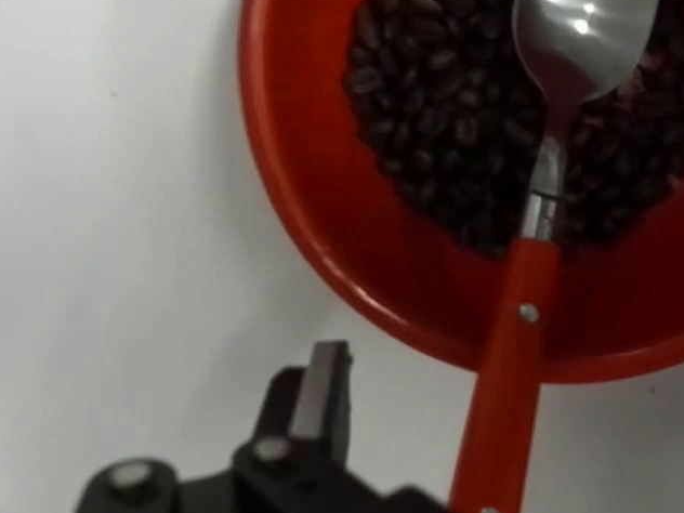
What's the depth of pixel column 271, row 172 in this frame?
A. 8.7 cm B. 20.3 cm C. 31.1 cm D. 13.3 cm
B.
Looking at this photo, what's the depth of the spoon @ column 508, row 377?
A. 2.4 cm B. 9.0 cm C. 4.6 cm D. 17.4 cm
D.
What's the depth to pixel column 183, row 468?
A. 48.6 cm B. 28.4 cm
B.
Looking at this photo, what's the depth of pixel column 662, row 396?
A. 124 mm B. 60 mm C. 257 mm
C.
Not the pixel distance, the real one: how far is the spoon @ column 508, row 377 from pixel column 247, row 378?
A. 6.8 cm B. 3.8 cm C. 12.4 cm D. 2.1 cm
C.
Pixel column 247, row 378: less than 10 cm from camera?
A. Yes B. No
B.
